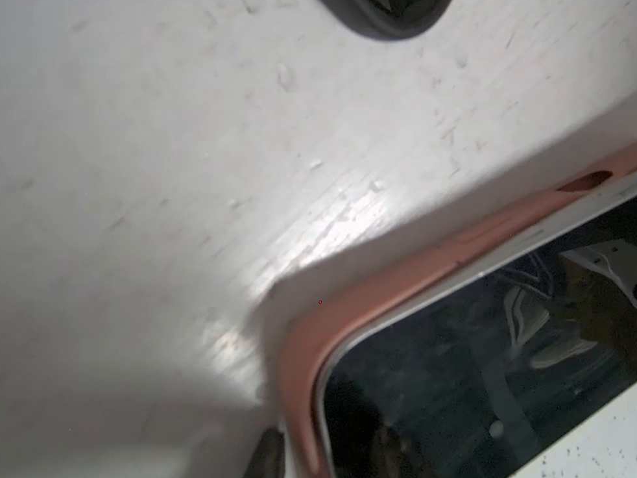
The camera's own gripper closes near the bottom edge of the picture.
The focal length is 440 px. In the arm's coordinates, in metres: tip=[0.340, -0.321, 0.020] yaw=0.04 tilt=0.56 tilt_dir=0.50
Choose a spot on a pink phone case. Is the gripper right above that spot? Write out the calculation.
Pink phone case: at (302, 392)
Where the gripper would land: (321, 451)
Offset right in the picture: about -0.006 m
Offset up in the picture: about 0.018 m
Picture right, in the arm's axes = (cos(yaw), sin(yaw)) = (cos(0.04), sin(0.04)) = (0.999, 0.040)
Picture up, in the arm's axes = (-sin(yaw), cos(yaw)) = (-0.040, 0.999)
Move = offset right * picture right + offset up * picture up = -0.006 * (0.999, 0.040) + 0.018 * (-0.040, 0.999) = (-0.007, 0.018) m
New position = tip + move = (0.340, -0.321) + (-0.007, 0.018) = (0.333, -0.303) m
Length of the move = sqrt((-0.007)^2 + 0.018^2) = 0.019 m
Lined up (within 0.02 m)? 0.019 < 0.02, so yes
